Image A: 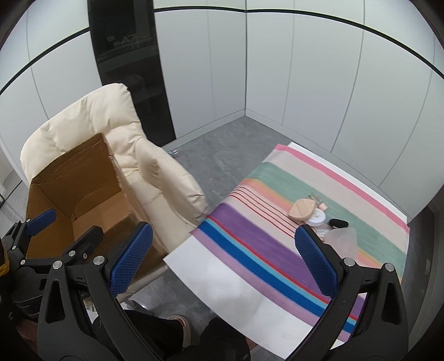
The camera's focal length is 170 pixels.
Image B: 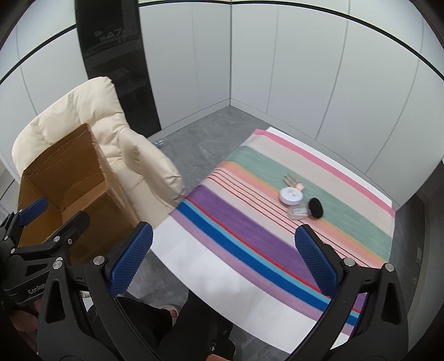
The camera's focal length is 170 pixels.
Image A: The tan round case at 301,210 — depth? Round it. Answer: ~35 centimetres
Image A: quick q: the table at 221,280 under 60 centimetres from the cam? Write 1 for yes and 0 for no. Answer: 1
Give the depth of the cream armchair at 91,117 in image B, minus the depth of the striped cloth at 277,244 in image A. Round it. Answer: 12 centimetres
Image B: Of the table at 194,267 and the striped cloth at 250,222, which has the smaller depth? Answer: The table
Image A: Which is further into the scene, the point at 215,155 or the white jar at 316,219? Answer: The point at 215,155
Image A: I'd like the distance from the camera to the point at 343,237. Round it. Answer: ~28 centimetres
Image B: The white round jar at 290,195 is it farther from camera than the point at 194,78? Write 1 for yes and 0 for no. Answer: 0
